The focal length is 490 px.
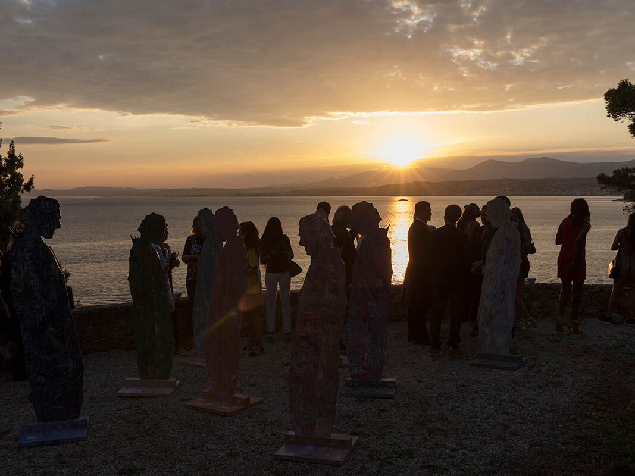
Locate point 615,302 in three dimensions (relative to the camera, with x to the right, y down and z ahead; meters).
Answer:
(5.52, 1.20, 9.07)

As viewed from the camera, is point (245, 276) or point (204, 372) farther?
point (204, 372)

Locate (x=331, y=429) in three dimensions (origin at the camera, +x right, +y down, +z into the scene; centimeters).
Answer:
(13, 180, 458)

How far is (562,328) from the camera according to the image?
868 cm

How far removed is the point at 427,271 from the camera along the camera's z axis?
760 centimetres

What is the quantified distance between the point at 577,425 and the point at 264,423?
127 inches

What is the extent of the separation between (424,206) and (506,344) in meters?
2.33

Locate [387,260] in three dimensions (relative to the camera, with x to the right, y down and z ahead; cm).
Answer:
(85, 28, 592)

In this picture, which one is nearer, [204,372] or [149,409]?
[149,409]

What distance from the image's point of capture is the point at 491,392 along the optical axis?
5.94 meters

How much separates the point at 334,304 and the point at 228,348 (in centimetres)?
162

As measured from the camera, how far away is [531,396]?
19.0 feet

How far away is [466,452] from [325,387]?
1.42m

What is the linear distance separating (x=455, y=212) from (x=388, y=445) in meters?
3.86

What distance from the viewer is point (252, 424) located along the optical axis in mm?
5171

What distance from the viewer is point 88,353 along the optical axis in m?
7.74

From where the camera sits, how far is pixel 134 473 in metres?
4.20

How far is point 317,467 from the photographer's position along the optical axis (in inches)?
168

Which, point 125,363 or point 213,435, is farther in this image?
point 125,363

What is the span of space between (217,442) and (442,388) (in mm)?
2901

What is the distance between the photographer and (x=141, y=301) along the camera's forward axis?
6.08 metres

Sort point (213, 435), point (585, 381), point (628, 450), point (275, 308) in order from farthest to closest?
1. point (275, 308)
2. point (585, 381)
3. point (213, 435)
4. point (628, 450)

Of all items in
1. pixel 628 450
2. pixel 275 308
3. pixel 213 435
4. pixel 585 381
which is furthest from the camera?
pixel 275 308
